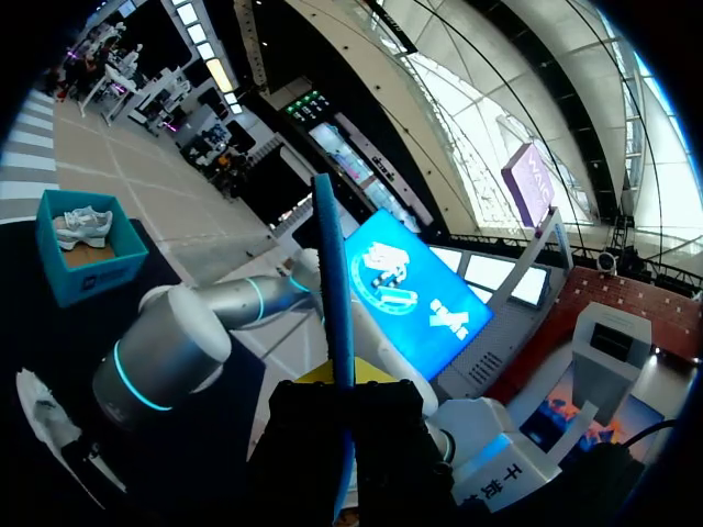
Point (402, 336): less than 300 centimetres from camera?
Yep.
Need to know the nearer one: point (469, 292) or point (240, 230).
Point (469, 292).
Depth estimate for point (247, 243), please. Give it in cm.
517 centimetres.
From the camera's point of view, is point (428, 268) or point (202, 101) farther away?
Point (202, 101).
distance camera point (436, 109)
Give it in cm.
474 centimetres.
